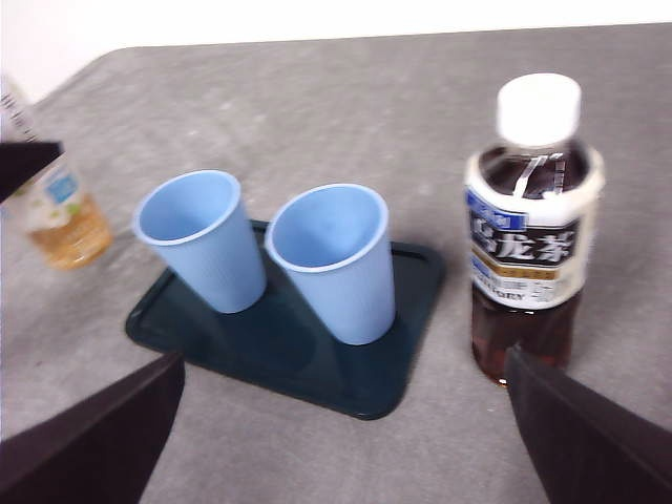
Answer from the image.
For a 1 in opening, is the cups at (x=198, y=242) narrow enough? No
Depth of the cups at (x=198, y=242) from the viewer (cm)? 34.2 cm
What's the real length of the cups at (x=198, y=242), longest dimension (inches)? 4.8 in
